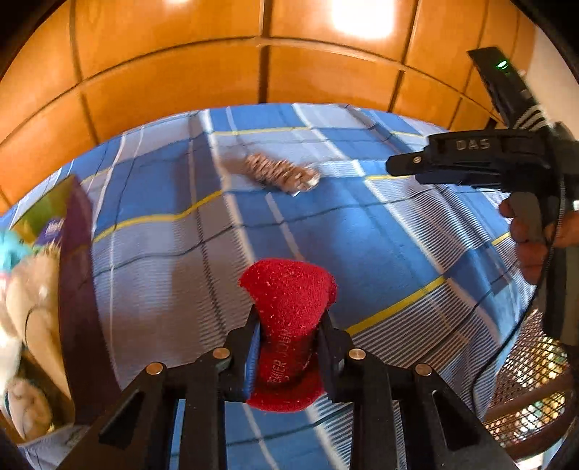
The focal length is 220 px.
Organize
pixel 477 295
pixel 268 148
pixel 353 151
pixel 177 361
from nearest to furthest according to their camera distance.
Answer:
pixel 177 361 < pixel 477 295 < pixel 268 148 < pixel 353 151

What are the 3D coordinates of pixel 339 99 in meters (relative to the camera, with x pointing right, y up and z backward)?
(0.128, 0.381, -0.448)

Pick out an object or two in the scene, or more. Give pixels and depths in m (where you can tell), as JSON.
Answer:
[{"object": "open box", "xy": [76, 289]}, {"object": "blue checked bedspread", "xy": [380, 235], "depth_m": 0.204}, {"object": "striped brown-and-white scrunchie", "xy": [280, 174], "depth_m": 0.221}]

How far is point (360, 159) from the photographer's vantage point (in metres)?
0.292

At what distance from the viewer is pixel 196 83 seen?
12.38 inches

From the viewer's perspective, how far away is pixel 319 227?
0.655 feet

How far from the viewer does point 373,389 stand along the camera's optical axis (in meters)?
0.055

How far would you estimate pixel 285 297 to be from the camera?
0.332ft

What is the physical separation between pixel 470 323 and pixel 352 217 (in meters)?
0.157

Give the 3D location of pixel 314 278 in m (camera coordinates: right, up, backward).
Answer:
(0.013, -0.013, -0.110)

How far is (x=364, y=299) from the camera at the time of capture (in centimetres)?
16.1

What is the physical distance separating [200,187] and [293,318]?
18.3 centimetres

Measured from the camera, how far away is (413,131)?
428mm

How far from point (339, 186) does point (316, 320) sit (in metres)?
0.185

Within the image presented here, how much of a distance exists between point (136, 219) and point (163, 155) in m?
0.130

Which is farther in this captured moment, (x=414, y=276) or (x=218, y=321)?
(x=414, y=276)

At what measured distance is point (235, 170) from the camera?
238 millimetres

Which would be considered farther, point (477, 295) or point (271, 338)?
point (477, 295)
